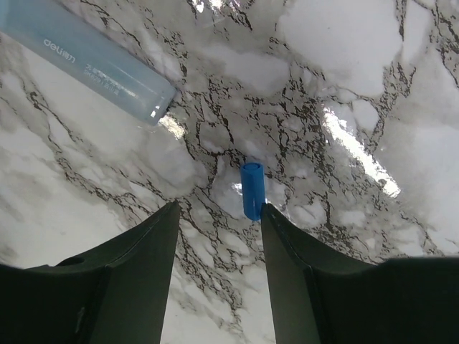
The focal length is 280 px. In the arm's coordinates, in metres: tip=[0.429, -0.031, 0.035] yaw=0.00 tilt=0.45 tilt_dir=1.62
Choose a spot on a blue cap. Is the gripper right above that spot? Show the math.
Blue cap: at (252, 171)
Going straight down, the gripper lands at: (221, 196)
Gap right in the image ≈ 0.017 m
Gap up in the image ≈ 0.020 m
Image right, in the arm's axes = (cos(yaw), sin(yaw)) = (cos(0.00), sin(0.00)) = (1.000, 0.000)
Image up, in the arm's axes = (-sin(yaw), cos(yaw)) = (0.000, 1.000)
Move = gap right × image right + gap up × image up = 0.017 × (1.000, 0.000) + 0.020 × (0.000, 1.000) = (0.017, 0.020) m
Goal = tip + move = (0.429, -0.031) + (0.017, 0.020) = (0.446, -0.011) m
Length of the move = √(0.017² + 0.020²) = 0.026 m
Lined up (within 0.02 m)? 0.026 ≥ 0.02, so no
